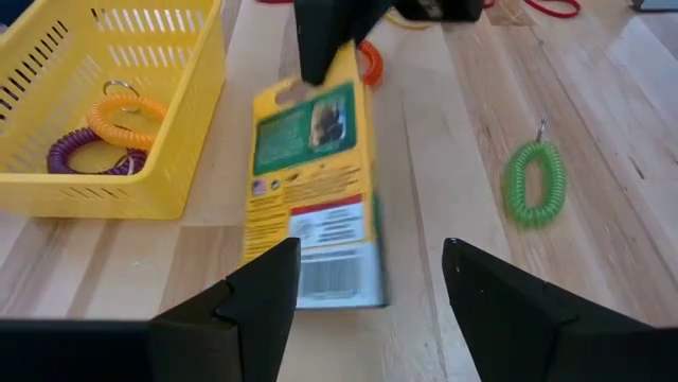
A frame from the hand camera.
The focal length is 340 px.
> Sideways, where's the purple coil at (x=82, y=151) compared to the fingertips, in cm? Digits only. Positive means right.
-17.1
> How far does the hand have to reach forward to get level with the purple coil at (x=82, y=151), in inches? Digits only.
4.4
